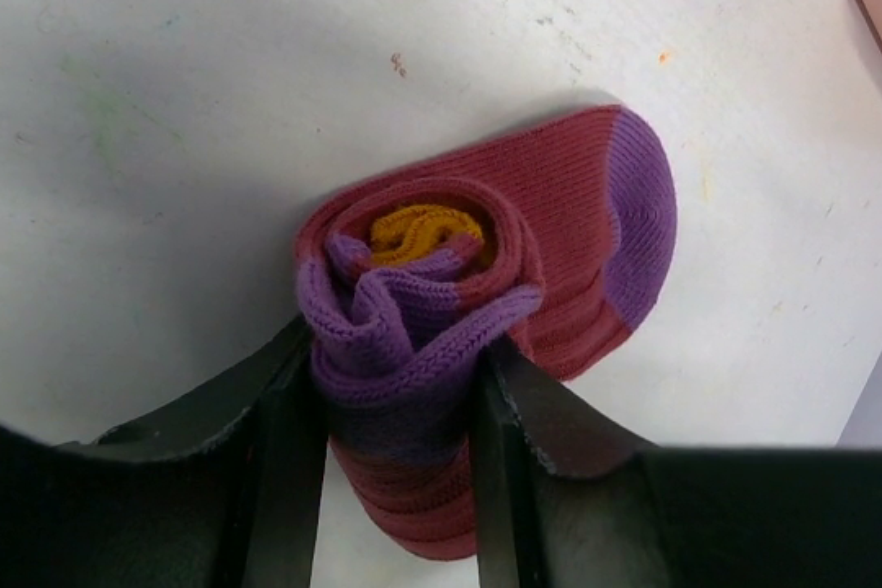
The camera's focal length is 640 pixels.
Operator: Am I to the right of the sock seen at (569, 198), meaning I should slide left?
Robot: No.
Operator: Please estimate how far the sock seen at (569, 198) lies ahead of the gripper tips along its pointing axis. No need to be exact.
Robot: 4 centimetres.
